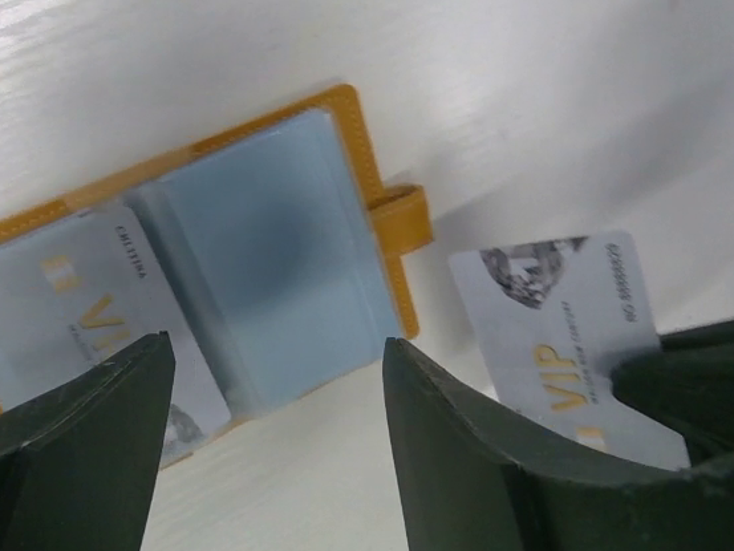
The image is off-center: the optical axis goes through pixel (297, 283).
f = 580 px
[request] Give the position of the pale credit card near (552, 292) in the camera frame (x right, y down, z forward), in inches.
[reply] 3.0, 0.1, 6.7
